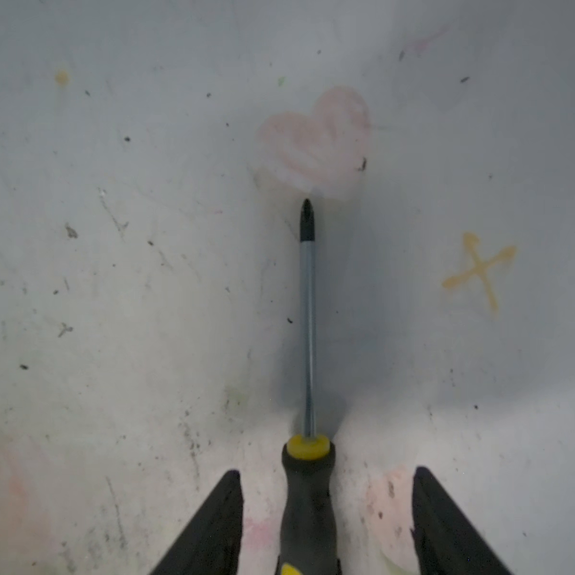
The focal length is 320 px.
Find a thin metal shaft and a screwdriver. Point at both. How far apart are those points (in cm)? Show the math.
Thin metal shaft: pixel (306, 230), depth ≈ 10.8 cm
Screwdriver: pixel (306, 528), depth ≈ 10.5 cm
Offset in the image plane ≈ 9.1 cm
Depth offset = 10.8 - 10.5 = 0.3 cm
Total distance = sqrt(offset in the image plane^2 + depth offset^2) = sqrt(9.1^2 + 0.3^2) = 9.1 cm
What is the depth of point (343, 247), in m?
0.11
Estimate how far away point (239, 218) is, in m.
0.11
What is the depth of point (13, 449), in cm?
11.9
